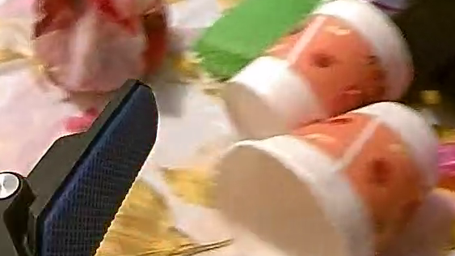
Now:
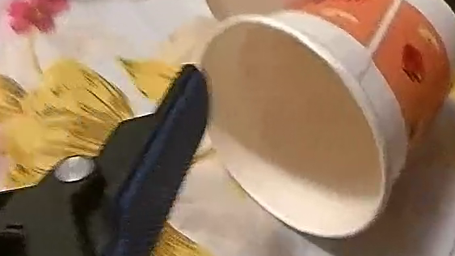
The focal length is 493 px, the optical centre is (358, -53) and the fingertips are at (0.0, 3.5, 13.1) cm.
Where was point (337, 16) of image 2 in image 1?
[316, 138]
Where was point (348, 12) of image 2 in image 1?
[328, 134]
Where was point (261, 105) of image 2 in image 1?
[264, 206]
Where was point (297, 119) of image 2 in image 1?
[290, 217]
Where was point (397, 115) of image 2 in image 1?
[363, 215]
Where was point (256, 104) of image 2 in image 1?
[261, 205]
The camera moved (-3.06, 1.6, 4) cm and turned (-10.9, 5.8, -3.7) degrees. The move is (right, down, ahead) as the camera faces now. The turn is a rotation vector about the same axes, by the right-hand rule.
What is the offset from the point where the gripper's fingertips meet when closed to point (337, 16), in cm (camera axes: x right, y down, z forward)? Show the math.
Match in image 1: (316, 138)
Lens distortion: noticeable, but triangulation still works here
Corrected for the turn = (316, 138) rotated by (10.9, -5.8, 3.7) degrees = (260, 34)
Shift in x = 260 − 337 = -77 px
Pixels from centre = 260 − 358 = -98 px
Depth = (focal length × move right − pixels from centre × move ahead) / shift = (493 × (-3.06) − (-98) × 4) / (-77) = (-1508.58 − (-392)) / (-77) = -1116.58 / (-77) = 14.5 cm
Right of the camera = (x − centre x) × depth / focal length = (337 − 358) × 14.5 / 493 = -0.6 cm
Down from the camera = (y − centre y) × depth / focal length = (16 − (-53)) × 14.5 / 493 = 2.0 cm
Offset = (right, down, depth) − fingertips = (-0.6, 2.0, 14.5) − (0.0, 3.5, 13.1) = (-0.6, -1.5, 1.4) cm
If I closed now, would that point be between the fingertips? no
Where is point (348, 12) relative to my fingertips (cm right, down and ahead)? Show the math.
Match in image 1: (328, 134)
Lens distortion: noticeable, but triangulation still works here
Corrected for the turn = (328, 134) rotated by (10.9, -5.8, 3.7) degrees = (271, 31)
Shift in x = 271 − 348 = -77 px
Pixels from centre = 271 − 358 = -87 px
Depth = (focal length × move right − pixels from centre × move ahead) / shift = (493 × (-3.06) − (-87) × 4) / (-77) = (-1508.58 − (-348)) / (-77) = -1160.58 / (-77) = 15.1 cm
Right of the camera = (x − centre x) × depth / focal length = (348 − 358) × 15.1 / 493 = -0.3 cm
Down from the camera = (y − centre y) × depth / focal length = (12 − (-53)) × 15.1 / 493 = 2.0 cm
Offset = (right, down, depth) − fingertips = (-0.3, 2.0, 15.1) − (0.0, 3.5, 13.1) = (-0.3, -1.5, 2.0) cm
If I closed now, would that point be between the fingertips? no
